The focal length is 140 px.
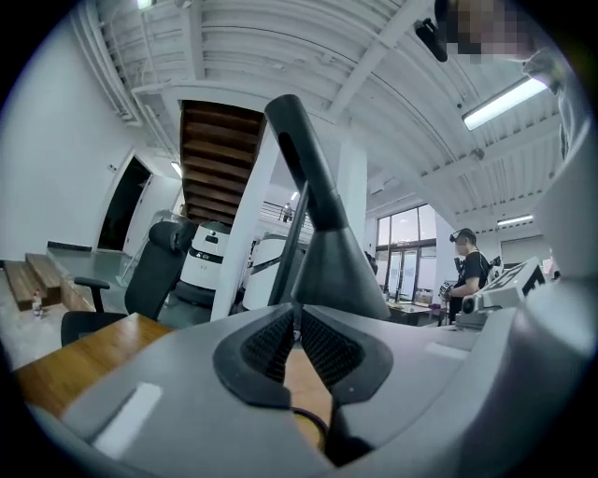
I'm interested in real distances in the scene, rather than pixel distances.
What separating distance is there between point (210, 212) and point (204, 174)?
2.754 feet

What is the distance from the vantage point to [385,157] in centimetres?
159.2

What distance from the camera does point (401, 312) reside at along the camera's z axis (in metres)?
0.958

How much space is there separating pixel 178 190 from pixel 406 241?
28.687 feet

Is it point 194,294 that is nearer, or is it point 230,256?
point 230,256

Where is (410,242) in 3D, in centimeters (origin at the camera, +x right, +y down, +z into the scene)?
(530.9, 25.3, 567.5)

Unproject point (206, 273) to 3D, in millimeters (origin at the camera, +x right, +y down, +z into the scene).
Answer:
(-1118, 437, 1493)

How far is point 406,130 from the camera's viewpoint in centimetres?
129.7

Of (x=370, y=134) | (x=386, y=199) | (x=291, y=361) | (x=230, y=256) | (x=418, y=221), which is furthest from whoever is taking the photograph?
(x=386, y=199)

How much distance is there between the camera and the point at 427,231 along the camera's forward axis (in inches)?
196.61

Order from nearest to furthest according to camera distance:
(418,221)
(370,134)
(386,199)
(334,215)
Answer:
(334,215), (370,134), (418,221), (386,199)

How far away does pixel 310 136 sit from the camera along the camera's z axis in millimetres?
136

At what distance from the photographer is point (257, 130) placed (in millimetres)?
1646

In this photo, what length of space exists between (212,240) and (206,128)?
1649mm

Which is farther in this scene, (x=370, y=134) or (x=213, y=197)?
(x=213, y=197)

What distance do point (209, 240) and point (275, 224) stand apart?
4802 millimetres

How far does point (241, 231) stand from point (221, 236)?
2.357 feet

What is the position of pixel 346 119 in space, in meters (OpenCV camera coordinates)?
(0.594, -1.486, 1.415)

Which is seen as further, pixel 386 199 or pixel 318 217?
pixel 386 199

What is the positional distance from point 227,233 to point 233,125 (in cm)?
153.6

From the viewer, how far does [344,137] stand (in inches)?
58.37

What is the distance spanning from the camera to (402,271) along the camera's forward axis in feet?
18.720

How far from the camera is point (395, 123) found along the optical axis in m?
1.280
